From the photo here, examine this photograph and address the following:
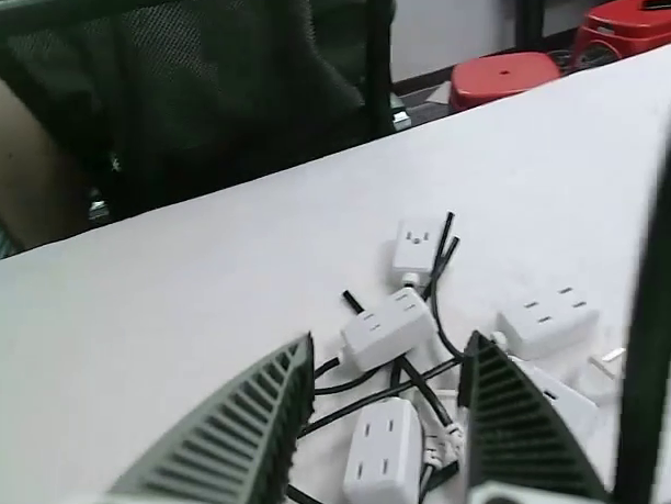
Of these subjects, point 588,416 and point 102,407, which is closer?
point 588,416

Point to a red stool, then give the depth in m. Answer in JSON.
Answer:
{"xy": [505, 75], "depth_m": 1.355}

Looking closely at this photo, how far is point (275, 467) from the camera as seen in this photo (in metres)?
0.093

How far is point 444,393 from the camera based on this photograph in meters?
0.246

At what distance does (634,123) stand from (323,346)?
0.288 meters

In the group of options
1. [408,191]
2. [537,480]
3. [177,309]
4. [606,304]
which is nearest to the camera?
[537,480]

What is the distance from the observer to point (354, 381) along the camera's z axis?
26.1cm

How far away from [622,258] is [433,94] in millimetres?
1585

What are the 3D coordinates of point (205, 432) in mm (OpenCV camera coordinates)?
(-24, 33, 90)

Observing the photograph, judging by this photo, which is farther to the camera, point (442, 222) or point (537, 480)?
point (442, 222)

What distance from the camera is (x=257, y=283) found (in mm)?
338

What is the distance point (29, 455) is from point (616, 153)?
0.419 meters

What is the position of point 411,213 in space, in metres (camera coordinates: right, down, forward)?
(0.055, -0.027, 0.354)

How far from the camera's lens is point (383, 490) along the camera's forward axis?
0.669ft

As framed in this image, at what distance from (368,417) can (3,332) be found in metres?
0.291

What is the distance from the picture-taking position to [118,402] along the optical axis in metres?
0.290

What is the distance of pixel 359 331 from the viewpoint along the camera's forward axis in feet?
0.879

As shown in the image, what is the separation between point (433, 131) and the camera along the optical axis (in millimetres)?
430
